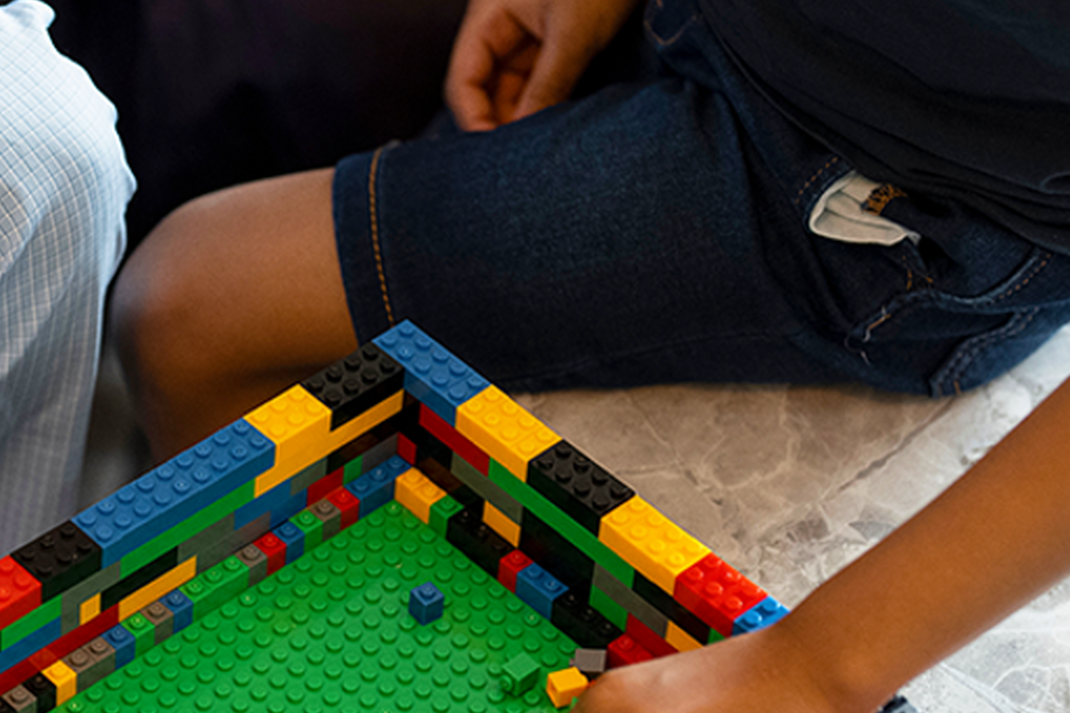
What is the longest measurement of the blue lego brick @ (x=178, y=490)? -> 6.2 cm
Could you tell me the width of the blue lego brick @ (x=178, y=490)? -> 1.8 cm
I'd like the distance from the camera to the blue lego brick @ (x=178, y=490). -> 90.7 cm
